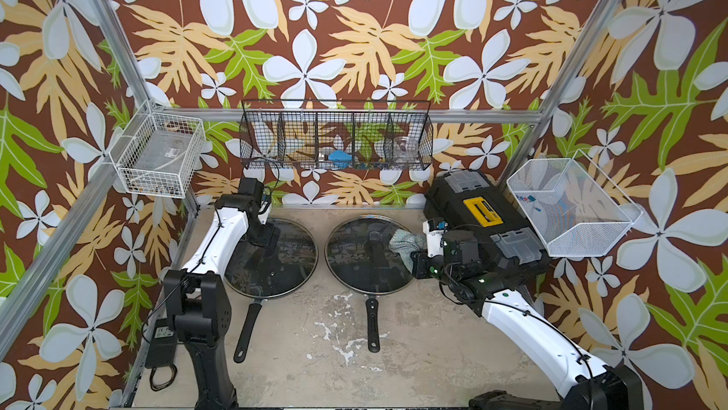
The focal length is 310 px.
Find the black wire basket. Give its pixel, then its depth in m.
(317, 134), 0.997 m
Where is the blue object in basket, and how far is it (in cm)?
(341, 158), 96.2 cm
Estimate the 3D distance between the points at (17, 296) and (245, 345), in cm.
44.7
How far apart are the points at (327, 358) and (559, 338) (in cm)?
55.7
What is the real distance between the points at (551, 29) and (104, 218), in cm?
121.8
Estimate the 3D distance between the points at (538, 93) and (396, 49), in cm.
46.2
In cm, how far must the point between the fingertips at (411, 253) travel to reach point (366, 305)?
19.4
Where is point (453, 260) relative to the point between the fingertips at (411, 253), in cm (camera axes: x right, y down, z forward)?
3.3, 0.5, -20.2
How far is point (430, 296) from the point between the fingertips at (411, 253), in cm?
22.5
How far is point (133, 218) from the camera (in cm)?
89.1
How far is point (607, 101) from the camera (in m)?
0.75
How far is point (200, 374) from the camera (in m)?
0.59
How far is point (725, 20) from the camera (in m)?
0.52
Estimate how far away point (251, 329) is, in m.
0.82
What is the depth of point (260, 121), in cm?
95.0
